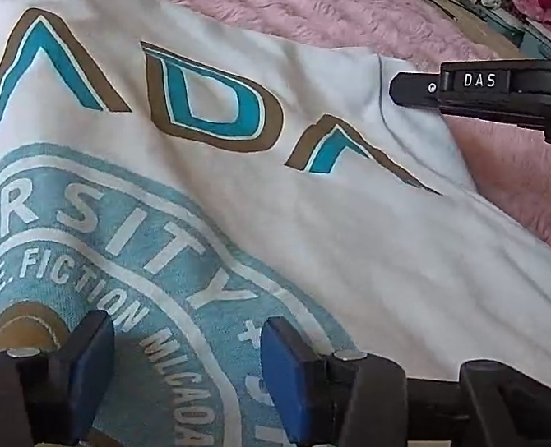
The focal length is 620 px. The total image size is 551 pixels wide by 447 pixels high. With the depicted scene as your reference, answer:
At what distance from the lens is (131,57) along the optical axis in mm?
289

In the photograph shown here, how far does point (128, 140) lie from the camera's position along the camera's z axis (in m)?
0.23

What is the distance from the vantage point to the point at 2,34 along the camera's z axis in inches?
10.02

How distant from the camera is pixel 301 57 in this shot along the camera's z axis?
38.0cm

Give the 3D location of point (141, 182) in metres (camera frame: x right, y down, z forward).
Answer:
(-0.045, -0.014, 0.204)

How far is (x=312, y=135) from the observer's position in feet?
0.97

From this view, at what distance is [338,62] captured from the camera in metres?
0.38

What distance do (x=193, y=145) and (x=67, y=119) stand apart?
0.187ft

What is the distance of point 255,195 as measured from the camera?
0.24 m

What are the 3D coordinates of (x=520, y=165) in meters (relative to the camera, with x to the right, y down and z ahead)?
(0.189, -0.041, 0.446)

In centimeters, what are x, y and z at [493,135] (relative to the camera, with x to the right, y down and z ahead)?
(17.4, -6.7, 46.4)

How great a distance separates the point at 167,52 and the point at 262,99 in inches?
2.19

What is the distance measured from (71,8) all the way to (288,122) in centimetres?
12.8

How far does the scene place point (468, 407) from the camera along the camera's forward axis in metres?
0.09

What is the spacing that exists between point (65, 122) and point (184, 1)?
0.27 metres

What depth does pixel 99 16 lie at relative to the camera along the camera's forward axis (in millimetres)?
303
